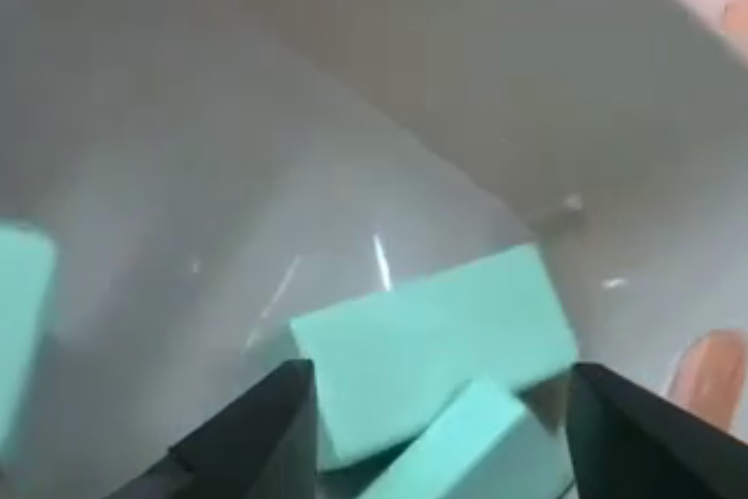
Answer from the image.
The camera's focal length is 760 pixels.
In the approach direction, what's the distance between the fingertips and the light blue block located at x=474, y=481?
1 in
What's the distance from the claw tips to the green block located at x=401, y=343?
2 in
